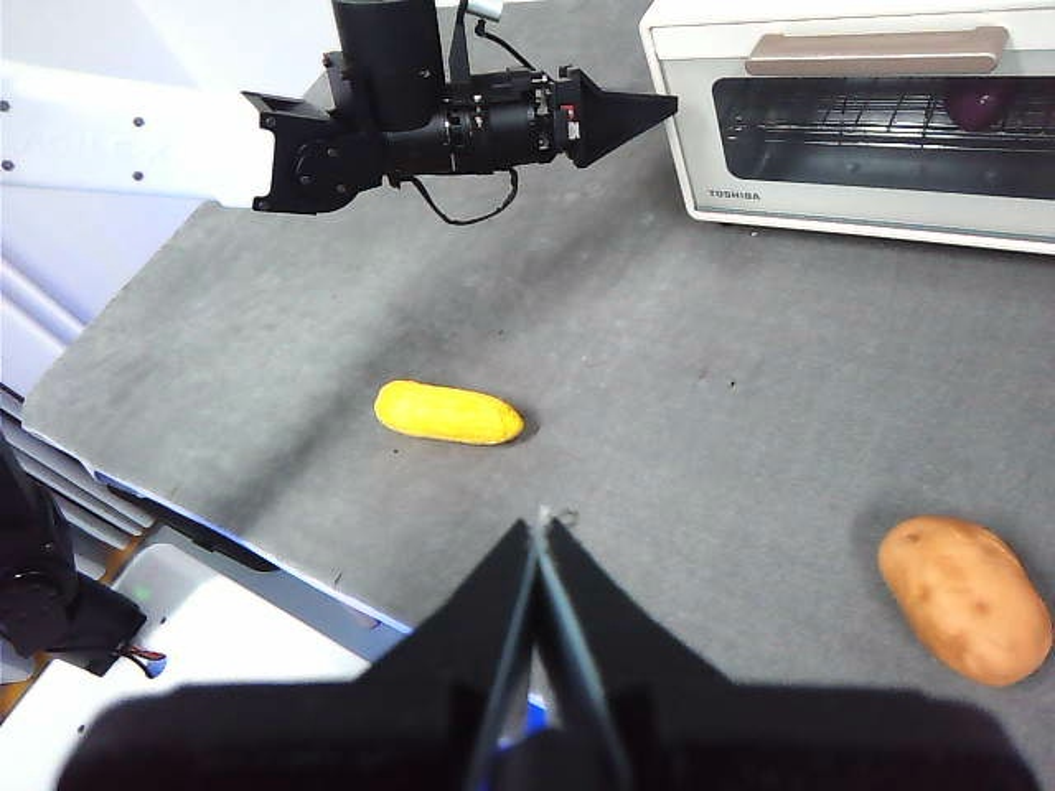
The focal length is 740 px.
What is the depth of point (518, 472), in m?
0.563
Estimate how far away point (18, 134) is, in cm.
35.6
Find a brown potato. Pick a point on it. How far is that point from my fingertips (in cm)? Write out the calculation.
Where the fingertips would meet: at (540, 536), depth ≈ 13.4 cm
Brown potato: at (965, 599), depth ≈ 36.2 cm
Forward = object depth − fingertip depth = 36.2 − 13.4 = 22.8 cm
Right of the fingertips ≈ 20.6 cm
Down from the fingertips ≈ 7.4 cm
Distance = √(forward² + right² + down²) = √(22.8² + 20.6² + 7.4²) = 31.6 cm
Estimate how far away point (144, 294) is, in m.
0.894
